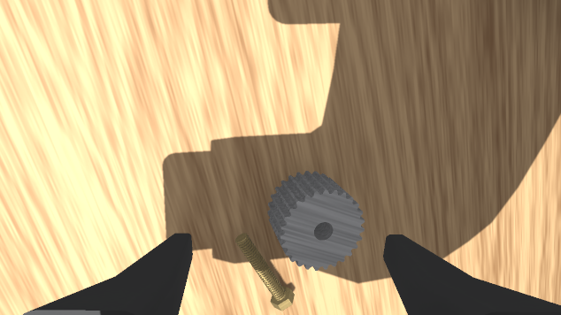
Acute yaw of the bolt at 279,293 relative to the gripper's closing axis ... 60°
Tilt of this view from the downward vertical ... 22°
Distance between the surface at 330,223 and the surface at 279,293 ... 45 mm
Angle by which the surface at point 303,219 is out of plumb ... 90°
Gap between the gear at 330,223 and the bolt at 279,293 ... 9 mm
